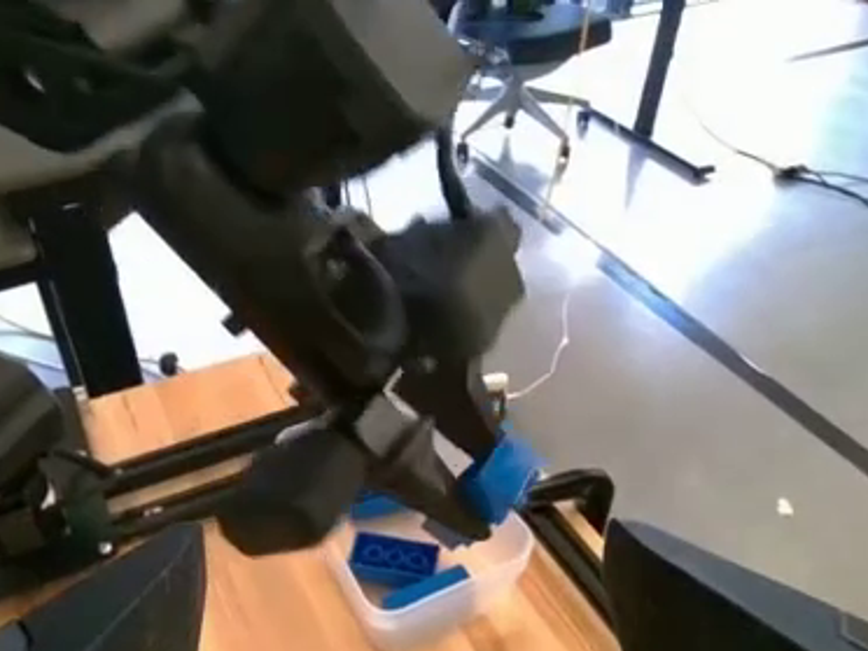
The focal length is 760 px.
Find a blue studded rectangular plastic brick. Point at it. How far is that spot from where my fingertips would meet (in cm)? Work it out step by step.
Where the fingertips would meet: at (415, 550), depth ≈ 10.9 cm
Blue studded rectangular plastic brick: at (390, 561), depth ≈ 56.7 cm
Forward = object depth - fingertip depth = 56.7 - 10.9 = 45.8 cm
Right of the fingertips ≈ 2.6 cm
Down from the fingertips ≈ 8.6 cm
Straight-line distance = sqrt(forward^2 + right^2 + down^2) = sqrt(45.8^2 + 2.6^2 + 8.6^2) = 46.7 cm
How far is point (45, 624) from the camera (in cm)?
7.3
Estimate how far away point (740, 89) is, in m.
3.49
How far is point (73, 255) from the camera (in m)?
0.87
